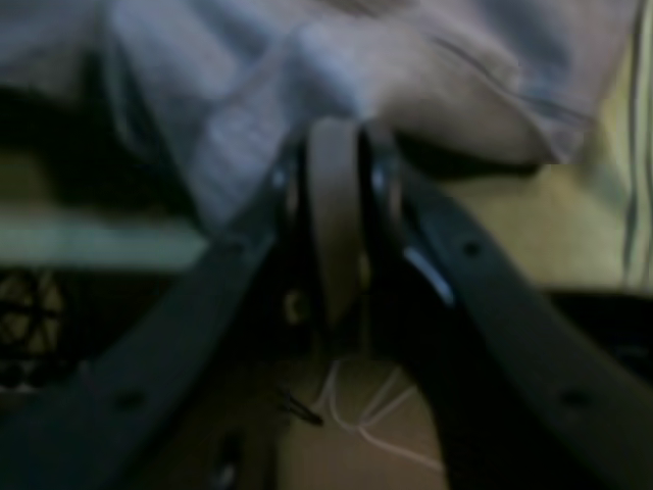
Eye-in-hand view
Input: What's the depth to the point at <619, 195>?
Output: 22.3 cm
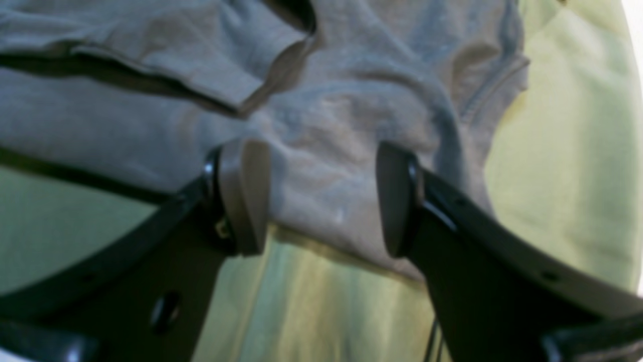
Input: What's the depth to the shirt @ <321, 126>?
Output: 18.5 cm
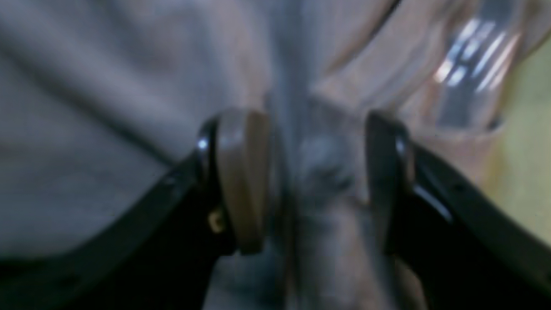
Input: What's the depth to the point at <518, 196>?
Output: 15.6 cm
